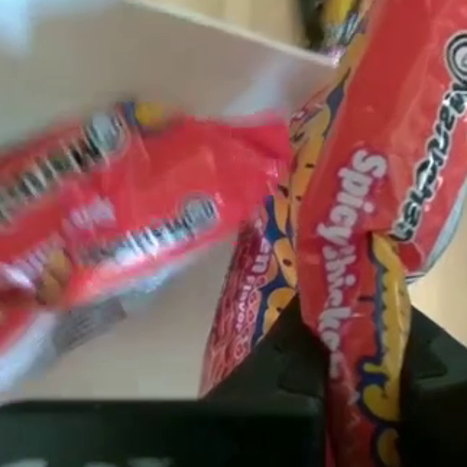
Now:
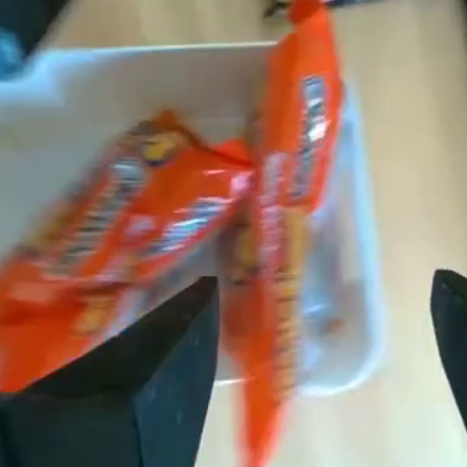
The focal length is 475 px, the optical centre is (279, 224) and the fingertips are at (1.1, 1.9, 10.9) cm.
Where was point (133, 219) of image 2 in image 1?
[86, 199]
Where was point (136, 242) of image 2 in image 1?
[80, 235]
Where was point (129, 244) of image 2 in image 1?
[68, 235]
